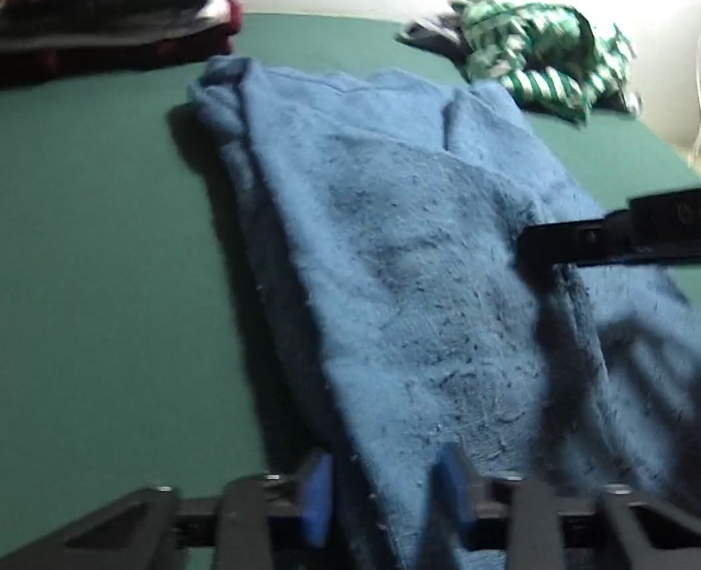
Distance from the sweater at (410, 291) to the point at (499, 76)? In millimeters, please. 353
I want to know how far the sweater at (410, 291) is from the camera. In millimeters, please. 210
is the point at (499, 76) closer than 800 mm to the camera yes
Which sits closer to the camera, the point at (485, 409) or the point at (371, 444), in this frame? point at (371, 444)
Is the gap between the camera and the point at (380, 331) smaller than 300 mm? yes
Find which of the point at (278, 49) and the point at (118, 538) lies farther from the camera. point at (278, 49)
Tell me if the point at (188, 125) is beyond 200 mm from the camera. yes
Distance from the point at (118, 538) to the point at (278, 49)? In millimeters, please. 494
